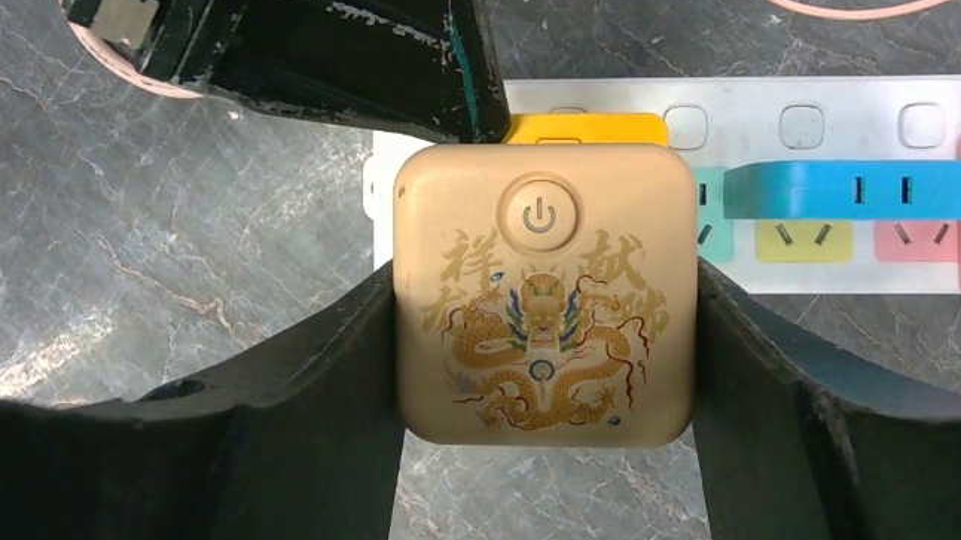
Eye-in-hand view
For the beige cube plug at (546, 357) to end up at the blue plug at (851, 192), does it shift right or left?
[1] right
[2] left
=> 1
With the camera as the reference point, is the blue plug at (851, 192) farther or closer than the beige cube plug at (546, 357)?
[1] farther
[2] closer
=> 1
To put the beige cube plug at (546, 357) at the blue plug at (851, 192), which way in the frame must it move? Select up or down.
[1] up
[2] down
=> 1
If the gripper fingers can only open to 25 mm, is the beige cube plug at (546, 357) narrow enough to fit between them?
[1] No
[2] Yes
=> 1
